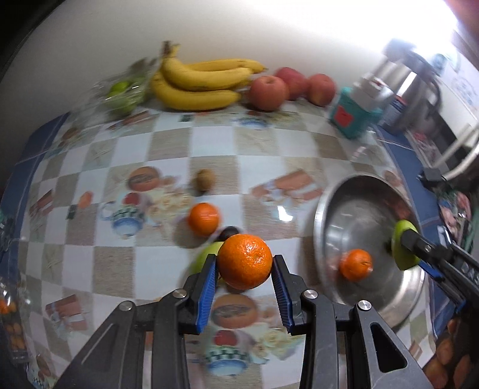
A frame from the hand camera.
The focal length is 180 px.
Query: What's the orange at (245, 261)'s width? Roughly is fine. Reply in plain English.
Result: About 35mm, judging by the image.
Query: Identify the one closer to the camera: the steel bowl at (329, 215) or the checked worktop at (156, 263). Reply in plain English.
Result: I'd say the checked worktop.
Query: How far is it from the orange at (245, 261) over to the small brown fruit at (204, 179)? Roughly is fine. Reply in plain English.
Result: 131mm
Query: Out of the orange at (245, 261) and the small brown fruit at (204, 179), which one is the farther away? Reply in plain English.
Result: Looks like the small brown fruit.
